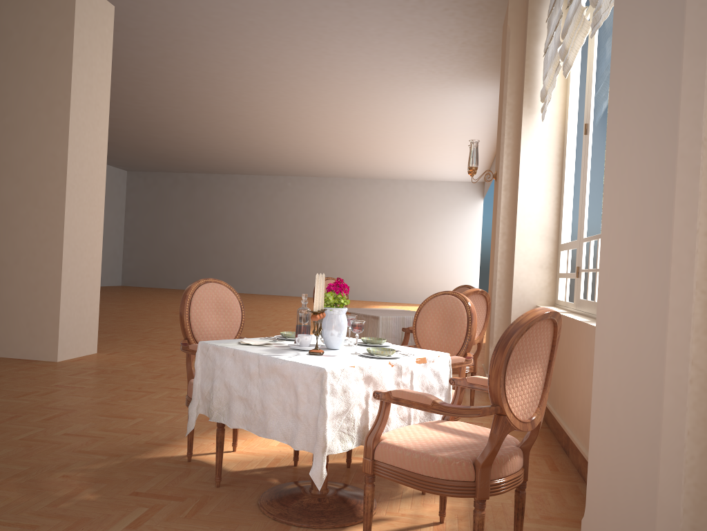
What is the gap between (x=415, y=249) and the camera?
1984 cm

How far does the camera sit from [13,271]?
19.1ft

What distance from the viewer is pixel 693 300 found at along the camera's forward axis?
3.52ft

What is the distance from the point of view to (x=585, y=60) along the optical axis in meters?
4.46

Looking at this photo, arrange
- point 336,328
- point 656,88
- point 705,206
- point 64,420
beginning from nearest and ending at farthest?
point 705,206
point 656,88
point 336,328
point 64,420

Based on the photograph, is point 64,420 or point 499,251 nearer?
point 64,420

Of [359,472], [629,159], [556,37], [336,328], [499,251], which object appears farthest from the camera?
[499,251]

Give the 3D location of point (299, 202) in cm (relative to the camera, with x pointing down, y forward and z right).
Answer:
(-236, 2043, -181)

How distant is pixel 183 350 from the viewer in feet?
9.80

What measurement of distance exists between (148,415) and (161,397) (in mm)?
564

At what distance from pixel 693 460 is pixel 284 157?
16.4m

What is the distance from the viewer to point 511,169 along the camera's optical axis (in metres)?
5.35

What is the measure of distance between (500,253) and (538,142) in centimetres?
99

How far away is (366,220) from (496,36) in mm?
12606

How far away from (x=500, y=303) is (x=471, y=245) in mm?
14455

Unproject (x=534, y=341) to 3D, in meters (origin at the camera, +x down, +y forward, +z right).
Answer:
(0.22, 2.02, 0.59)

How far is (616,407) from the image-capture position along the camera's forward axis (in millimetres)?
1399

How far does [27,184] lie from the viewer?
19.0 feet

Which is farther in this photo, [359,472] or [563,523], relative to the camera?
[359,472]

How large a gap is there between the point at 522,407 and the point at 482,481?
0.27 m

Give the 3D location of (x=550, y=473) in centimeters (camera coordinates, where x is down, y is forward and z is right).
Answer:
(106, 324, 104)

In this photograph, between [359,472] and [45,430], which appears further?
[45,430]

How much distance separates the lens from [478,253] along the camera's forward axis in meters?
19.5
